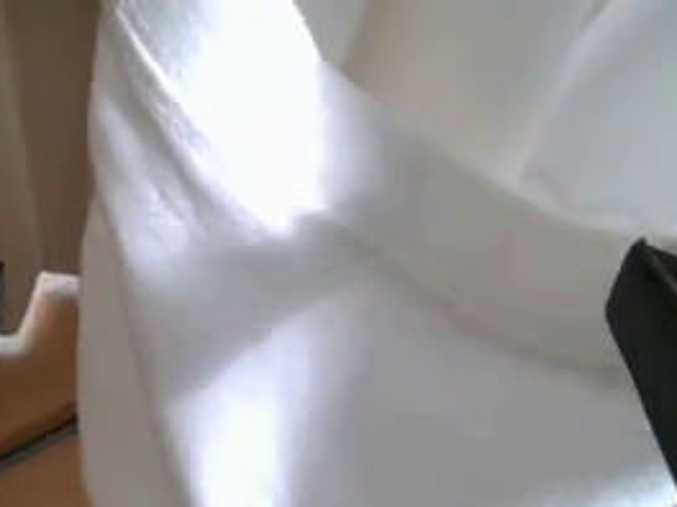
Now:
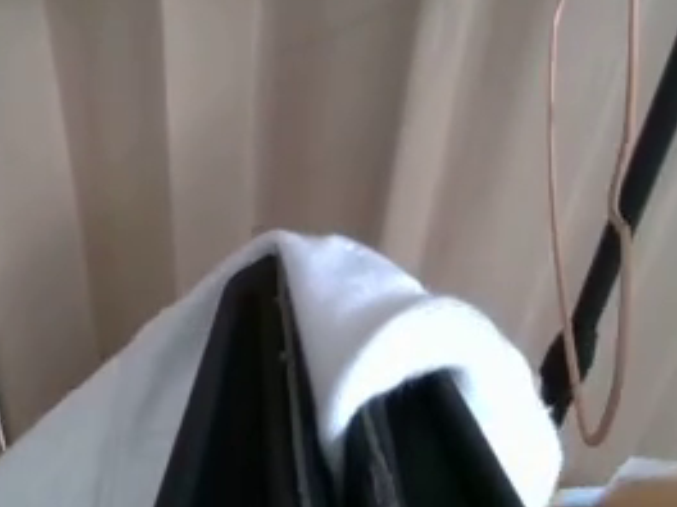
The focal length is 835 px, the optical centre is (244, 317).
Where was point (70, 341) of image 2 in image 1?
out of view
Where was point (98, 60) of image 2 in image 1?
out of view
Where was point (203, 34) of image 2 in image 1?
out of view
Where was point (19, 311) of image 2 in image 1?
out of view
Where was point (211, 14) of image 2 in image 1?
out of view
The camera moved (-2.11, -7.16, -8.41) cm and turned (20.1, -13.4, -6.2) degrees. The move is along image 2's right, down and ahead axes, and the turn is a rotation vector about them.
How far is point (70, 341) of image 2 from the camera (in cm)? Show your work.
In image 1: out of view, so can't triangulate
Depth by eye ≈ 77.6 cm
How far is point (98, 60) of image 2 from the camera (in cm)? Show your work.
In image 1: out of view, so can't triangulate
Depth by eye ≈ 61.0 cm
